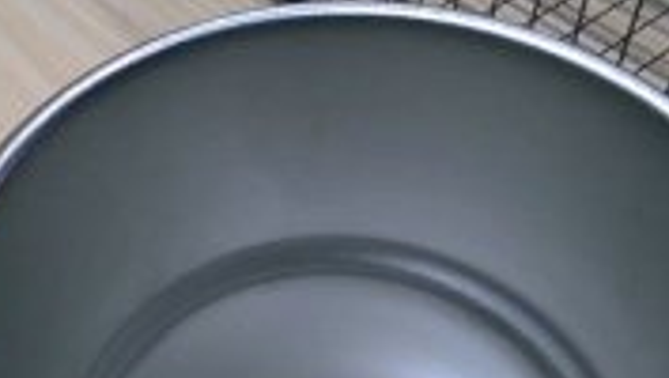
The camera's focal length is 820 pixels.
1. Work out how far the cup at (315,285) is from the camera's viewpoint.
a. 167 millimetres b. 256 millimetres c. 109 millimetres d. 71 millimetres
c
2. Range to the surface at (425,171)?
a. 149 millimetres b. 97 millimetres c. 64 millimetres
b
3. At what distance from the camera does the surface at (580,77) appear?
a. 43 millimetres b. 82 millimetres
b
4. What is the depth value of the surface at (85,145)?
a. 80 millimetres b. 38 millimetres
a
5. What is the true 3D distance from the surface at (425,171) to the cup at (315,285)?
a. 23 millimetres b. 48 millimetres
a
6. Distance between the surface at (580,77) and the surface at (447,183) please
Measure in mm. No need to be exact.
21 millimetres
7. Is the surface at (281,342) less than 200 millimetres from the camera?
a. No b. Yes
b
